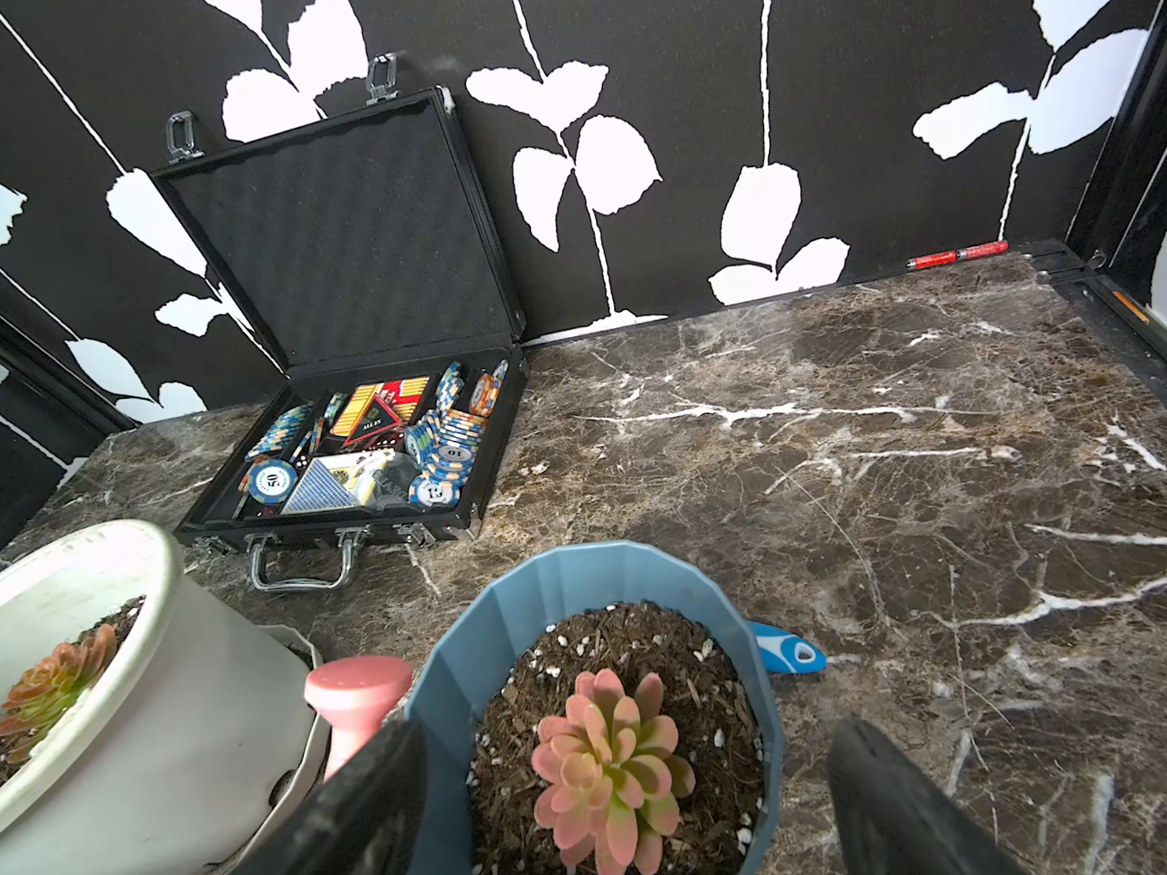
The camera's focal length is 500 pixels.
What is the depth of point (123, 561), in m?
0.28
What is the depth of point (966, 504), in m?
0.32
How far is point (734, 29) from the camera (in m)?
0.38
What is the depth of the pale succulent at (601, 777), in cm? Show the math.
True size ≈ 5.4 cm
Edges: (547, 780), (693, 772)
Apparent size = √((693 - 547)² + (780 - 772)²) = 146 px
Depth = focal length × true size / apparent size = 500 × 5.4 / 146 = 18.5 cm
